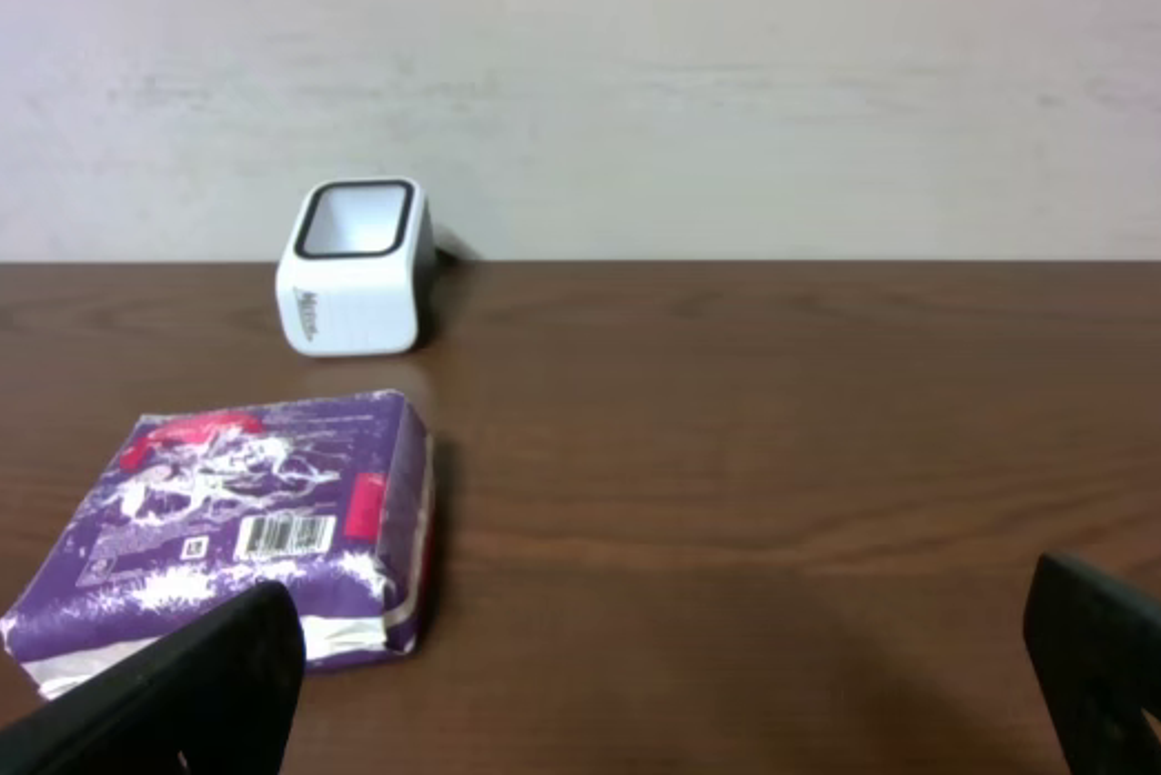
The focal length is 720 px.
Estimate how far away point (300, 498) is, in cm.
27.2
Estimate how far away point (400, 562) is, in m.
0.263
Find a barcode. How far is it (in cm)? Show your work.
Pixel: (280, 534)
Opposite edges: (240, 537), (331, 537)
Span in pixels = 331 − 240 = 91 px
True span ≈ 3.4 cm
Depth = focal length × true span ÷ span in pixels = 720 × 3.4 ÷ 91 = 26.9 cm
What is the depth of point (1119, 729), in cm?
8.1
